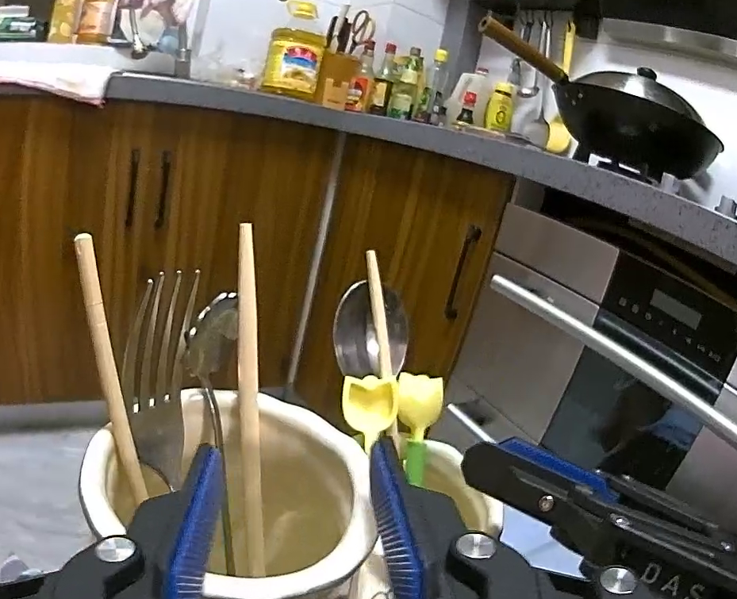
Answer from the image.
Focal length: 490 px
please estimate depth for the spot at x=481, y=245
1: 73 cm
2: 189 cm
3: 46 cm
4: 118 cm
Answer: 1
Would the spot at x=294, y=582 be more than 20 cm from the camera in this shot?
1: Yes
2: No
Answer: 2
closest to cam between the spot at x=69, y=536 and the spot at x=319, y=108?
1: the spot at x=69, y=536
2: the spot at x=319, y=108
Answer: 1
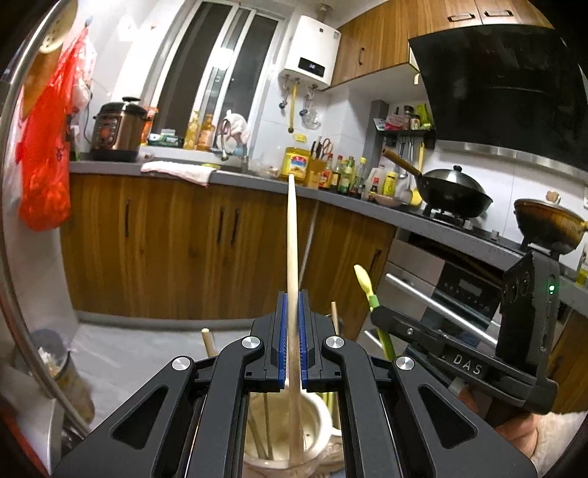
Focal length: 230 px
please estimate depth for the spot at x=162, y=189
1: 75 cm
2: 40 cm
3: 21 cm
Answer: 1
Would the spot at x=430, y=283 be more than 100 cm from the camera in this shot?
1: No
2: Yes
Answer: 1
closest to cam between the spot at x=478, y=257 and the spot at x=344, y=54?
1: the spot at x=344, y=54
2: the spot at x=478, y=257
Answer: 2
